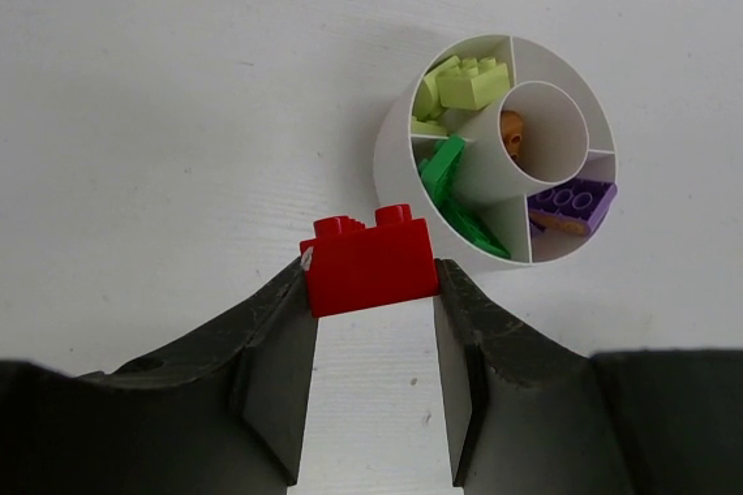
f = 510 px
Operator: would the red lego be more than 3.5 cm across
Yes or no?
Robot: no
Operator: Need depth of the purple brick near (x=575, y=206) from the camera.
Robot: 32.4 cm
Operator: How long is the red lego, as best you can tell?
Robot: 3.1 cm
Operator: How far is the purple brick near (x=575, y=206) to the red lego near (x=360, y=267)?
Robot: 23.5 cm
